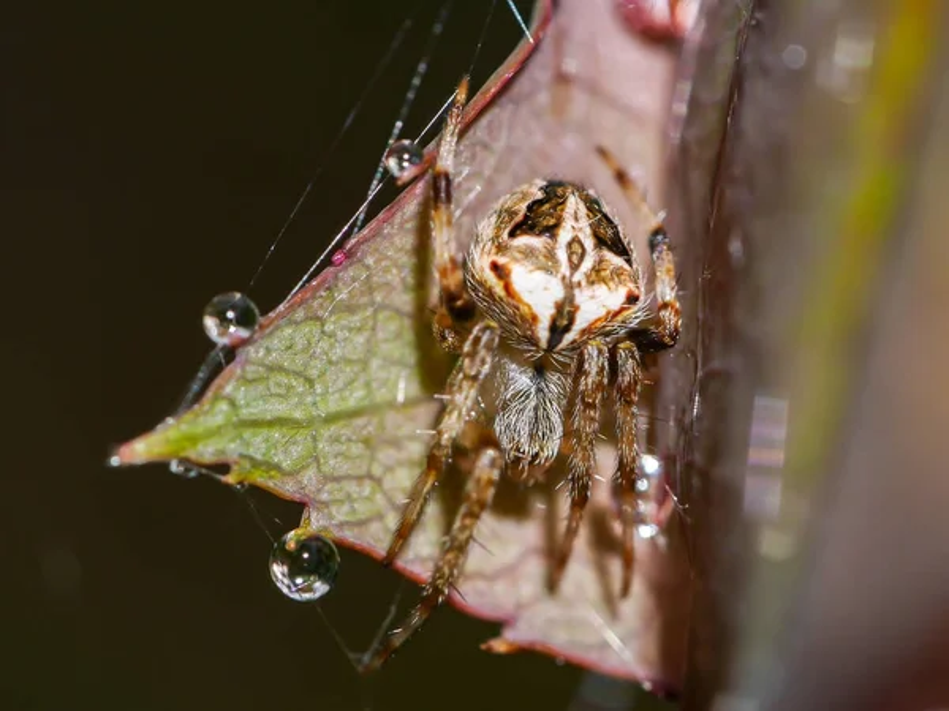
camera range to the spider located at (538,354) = 1.6 in
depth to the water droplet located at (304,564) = 1.4 in
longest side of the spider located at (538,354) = 0.6 in
